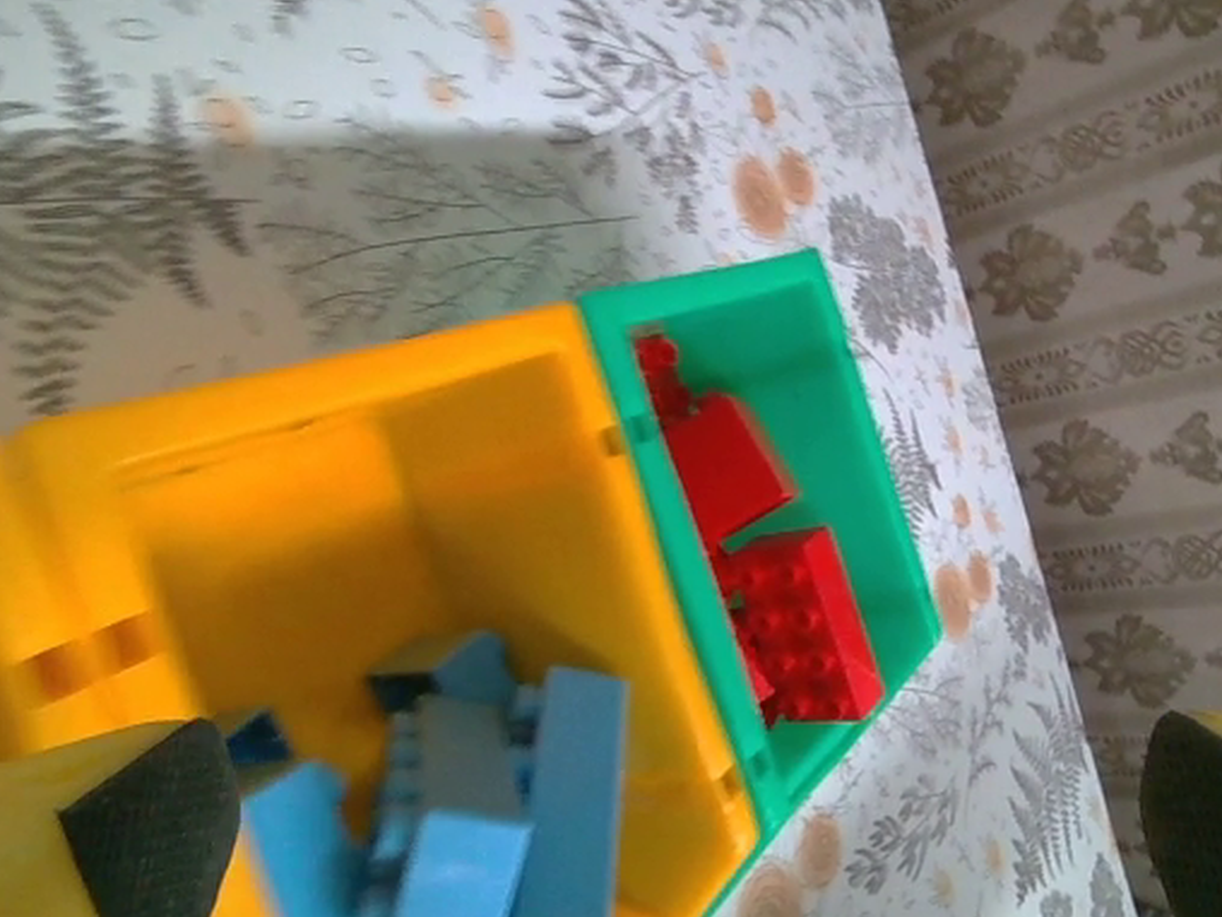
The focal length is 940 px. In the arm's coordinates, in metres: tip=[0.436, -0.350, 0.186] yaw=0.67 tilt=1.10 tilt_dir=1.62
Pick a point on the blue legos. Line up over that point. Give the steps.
Blue legos: pixel (515, 800)
Going straight down, the gripper lands at: (100, 772)
Gap right in the image ≈ 0.045 m
Gap up in the image ≈ -0.005 m
Image right, in the arm's axes = (cos(yaw), sin(yaw)) = (cos(0.67), sin(0.67)) = (0.784, 0.621)
Image up, in the arm's axes = (-sin(yaw), cos(yaw)) = (-0.621, 0.784)
Move = gap right × image right + gap up × image up = 0.045 × (0.784, 0.621) + (-0.005) × (-0.621, 0.784) = (0.038, 0.024) m
Target = tip + move = (0.436, -0.350) + (0.038, 0.024) = (0.474, -0.326) m
Distance to move = √(0.038² + 0.024²) = 0.045 m
Lined up already (within 0.02 m)? 0.045 ≥ 0.02, so no
